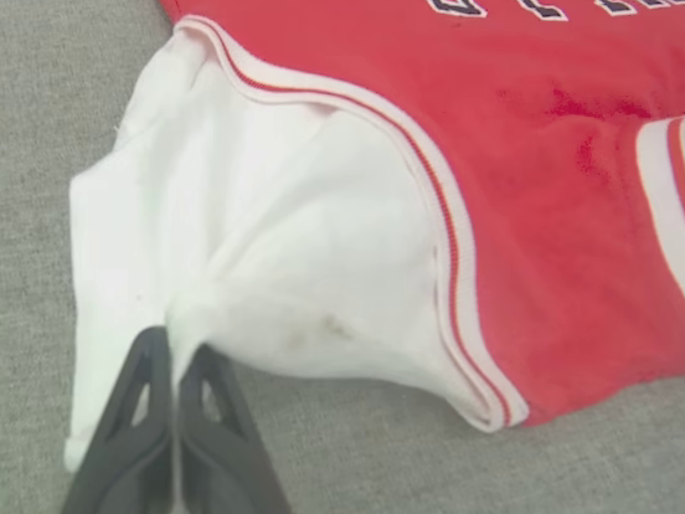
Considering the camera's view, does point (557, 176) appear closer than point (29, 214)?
No

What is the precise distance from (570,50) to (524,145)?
0.204 ft

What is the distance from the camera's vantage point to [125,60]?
0.220 metres

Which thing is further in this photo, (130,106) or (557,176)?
(557,176)

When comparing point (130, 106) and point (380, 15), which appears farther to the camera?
point (380, 15)

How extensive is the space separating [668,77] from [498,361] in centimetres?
15.8

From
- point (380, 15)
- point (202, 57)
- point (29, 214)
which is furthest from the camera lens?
point (380, 15)

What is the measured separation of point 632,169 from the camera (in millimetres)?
227

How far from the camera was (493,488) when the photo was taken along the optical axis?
0.163m

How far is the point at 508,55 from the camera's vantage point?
249 mm

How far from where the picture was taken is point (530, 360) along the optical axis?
0.182 meters

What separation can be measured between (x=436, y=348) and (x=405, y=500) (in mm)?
39

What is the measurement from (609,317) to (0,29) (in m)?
0.235

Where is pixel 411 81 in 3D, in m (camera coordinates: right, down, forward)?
(0.022, -0.061, 0.226)

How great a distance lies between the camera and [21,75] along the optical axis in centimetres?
20.5

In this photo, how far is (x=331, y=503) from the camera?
0.148 m

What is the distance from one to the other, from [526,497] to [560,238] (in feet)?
0.269

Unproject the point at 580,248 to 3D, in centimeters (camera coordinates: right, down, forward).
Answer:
(7.1, -0.2, 20.8)

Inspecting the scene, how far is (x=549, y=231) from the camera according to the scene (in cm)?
20.8

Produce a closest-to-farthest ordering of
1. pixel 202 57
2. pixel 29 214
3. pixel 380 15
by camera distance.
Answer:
pixel 29 214 < pixel 202 57 < pixel 380 15

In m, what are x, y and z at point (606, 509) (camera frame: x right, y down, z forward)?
(0.067, 0.065, 0.168)

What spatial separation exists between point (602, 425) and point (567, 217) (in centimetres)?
6.6

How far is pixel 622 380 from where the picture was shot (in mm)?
191
